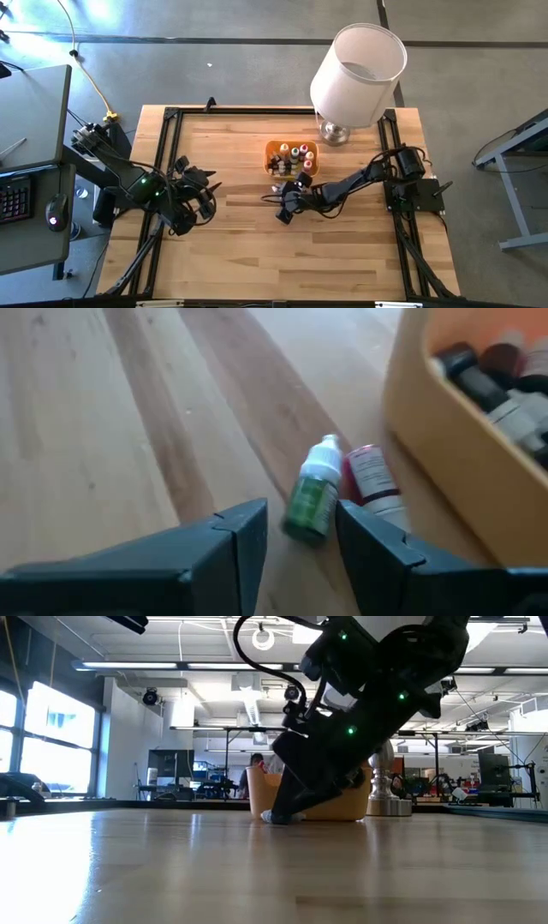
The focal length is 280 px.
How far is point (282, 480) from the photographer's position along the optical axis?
0.127 meters

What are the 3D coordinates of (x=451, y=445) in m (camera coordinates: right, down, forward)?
(0.060, -0.006, 0.096)

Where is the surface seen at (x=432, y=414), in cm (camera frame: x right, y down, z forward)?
(5.4, -1.7, 9.8)

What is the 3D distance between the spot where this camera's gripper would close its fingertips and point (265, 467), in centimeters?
3.1

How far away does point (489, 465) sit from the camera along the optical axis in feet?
0.279

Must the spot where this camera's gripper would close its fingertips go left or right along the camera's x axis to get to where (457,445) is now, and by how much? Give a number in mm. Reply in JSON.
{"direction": "right", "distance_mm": 50}

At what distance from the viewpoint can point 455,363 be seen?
5.45 inches

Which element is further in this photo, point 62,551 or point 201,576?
point 62,551

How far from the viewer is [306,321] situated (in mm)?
178

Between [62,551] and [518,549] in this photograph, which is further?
[62,551]

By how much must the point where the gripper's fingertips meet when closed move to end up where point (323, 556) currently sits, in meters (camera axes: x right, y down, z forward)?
(0.007, 0.019, 0.003)

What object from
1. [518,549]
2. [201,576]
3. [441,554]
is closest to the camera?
[201,576]

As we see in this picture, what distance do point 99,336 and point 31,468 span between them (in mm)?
92

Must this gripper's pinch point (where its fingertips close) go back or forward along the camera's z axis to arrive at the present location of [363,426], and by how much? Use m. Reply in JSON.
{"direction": "forward", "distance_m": 0.032}

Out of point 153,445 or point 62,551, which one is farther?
point 153,445

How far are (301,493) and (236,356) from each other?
100 mm

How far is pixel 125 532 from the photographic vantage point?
0.115m

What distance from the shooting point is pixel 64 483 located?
0.411 feet

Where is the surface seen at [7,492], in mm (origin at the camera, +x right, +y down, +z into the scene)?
(-121, 13, 123)

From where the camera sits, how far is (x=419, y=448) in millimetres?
117

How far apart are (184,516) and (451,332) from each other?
157mm

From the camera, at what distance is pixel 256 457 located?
0.132 meters

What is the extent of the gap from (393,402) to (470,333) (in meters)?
0.071

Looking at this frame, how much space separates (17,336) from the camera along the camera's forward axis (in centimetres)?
16.9

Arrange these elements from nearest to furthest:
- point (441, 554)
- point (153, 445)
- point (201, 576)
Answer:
point (201, 576) → point (441, 554) → point (153, 445)

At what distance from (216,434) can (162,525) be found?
4.9cm

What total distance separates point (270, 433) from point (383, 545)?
84 millimetres
